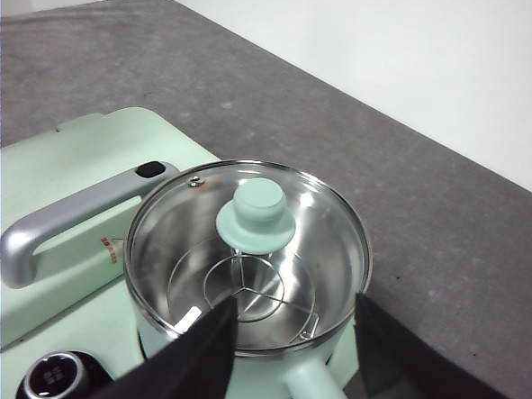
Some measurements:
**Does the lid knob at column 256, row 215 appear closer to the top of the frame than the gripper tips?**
yes

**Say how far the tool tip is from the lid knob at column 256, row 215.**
roughly 0.115 m

